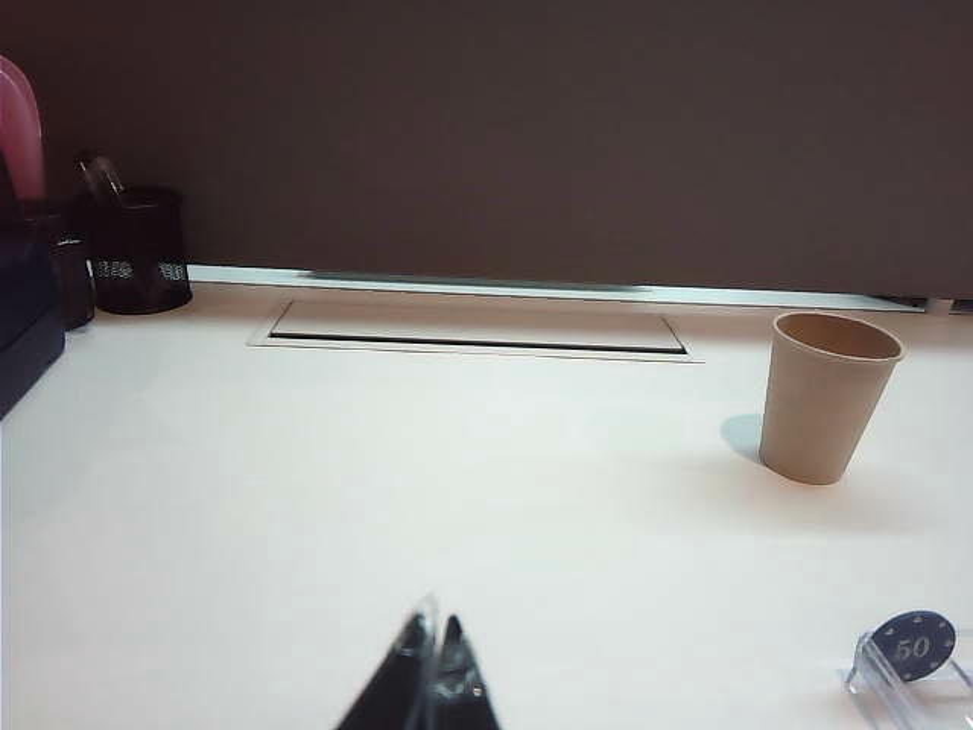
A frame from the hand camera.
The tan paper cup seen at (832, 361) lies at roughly 0.395 m from the camera.
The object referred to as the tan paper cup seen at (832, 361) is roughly 0.109 m long.
